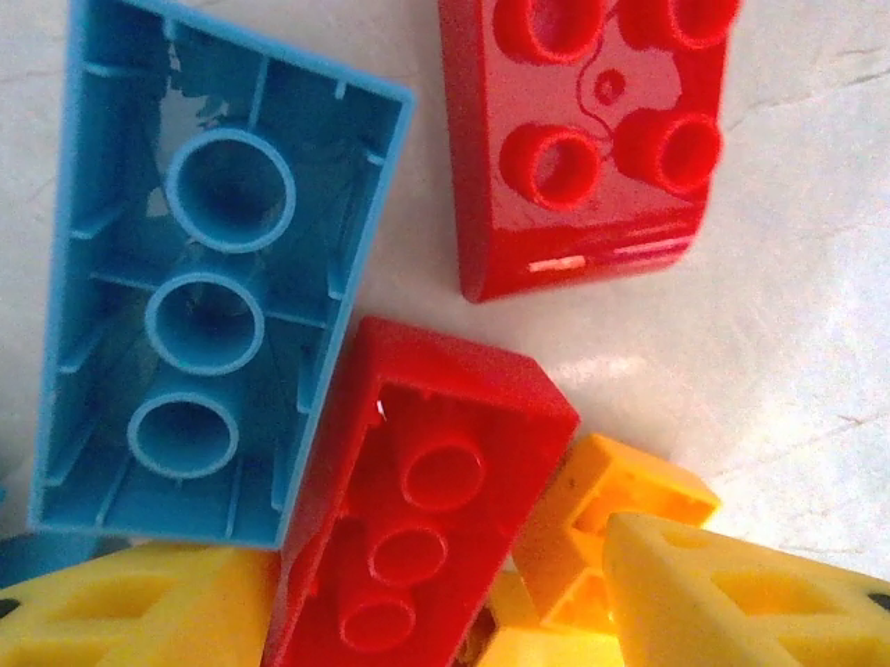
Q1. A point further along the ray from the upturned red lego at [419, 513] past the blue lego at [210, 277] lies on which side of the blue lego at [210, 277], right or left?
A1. left

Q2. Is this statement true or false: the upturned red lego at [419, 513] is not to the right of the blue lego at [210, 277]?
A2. false

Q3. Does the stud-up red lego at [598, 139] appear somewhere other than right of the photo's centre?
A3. no

